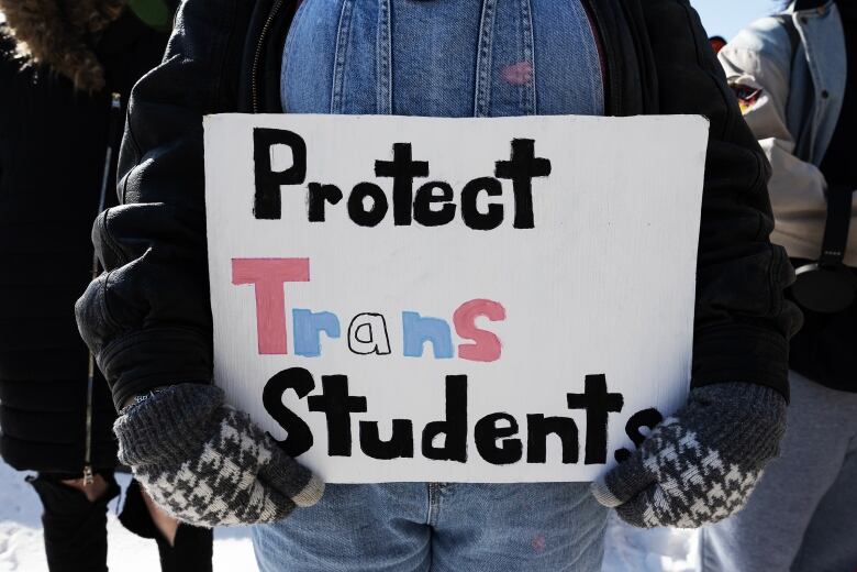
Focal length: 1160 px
Query: From end to end, how long is the black painted letter at (x=271, y=177)? Measure in inches. Digits only.
Result: 3.5
Query: Judging by the image, how wide do you think the glove at (x=210, y=460) is? Measure in inches. Digits only.
Result: 4.5
Query: How about the blue painted letter at (x=424, y=333), does it exceed 0.68 in across? Return a boolean.
Result: True
Query: Let me know whether the pink painted letter at (x=270, y=295) exceeds 2 in in width. Return a boolean.
Result: True
Query: Measure the width of the black painted letter at (x=271, y=177) from the image. Measure in inches. Digits only.
Result: 2.0
